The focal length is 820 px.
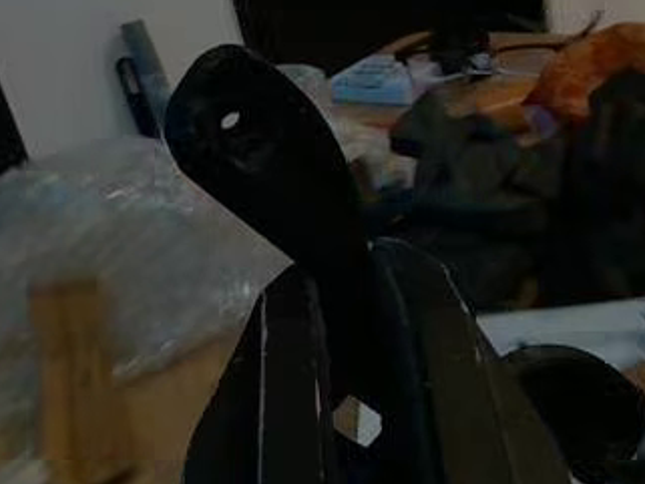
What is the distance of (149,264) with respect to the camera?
1.303ft

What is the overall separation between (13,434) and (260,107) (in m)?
0.301

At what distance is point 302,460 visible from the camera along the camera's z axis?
0.073 meters

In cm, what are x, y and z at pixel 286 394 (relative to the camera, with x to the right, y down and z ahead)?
(-0.4, 1.4, 8.0)

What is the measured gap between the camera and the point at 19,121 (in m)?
0.880

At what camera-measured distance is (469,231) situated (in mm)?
355

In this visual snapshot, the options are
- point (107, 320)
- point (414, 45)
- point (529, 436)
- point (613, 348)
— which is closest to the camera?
point (529, 436)

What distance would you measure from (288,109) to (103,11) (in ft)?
2.948

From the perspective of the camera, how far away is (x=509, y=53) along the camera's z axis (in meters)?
0.692

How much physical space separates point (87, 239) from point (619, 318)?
250mm

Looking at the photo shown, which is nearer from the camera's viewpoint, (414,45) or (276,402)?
(276,402)

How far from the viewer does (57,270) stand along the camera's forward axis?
0.410 meters

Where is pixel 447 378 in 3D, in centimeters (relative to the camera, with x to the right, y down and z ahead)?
(1.2, 1.3, 8.1)

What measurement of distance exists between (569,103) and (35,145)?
0.652 metres

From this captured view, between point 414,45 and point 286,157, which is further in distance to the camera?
point 414,45

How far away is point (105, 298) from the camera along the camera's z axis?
39.5 cm

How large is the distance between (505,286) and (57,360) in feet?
0.652

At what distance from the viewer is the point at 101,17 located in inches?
36.51

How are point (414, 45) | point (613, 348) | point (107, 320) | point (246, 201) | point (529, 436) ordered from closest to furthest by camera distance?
point (529, 436) < point (246, 201) < point (613, 348) < point (107, 320) < point (414, 45)

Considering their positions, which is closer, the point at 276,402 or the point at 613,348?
the point at 276,402

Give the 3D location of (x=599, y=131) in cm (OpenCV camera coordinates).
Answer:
(11.7, -4.7, 34.9)

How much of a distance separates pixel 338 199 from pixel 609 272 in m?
0.261

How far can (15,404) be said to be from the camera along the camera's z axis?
365 mm
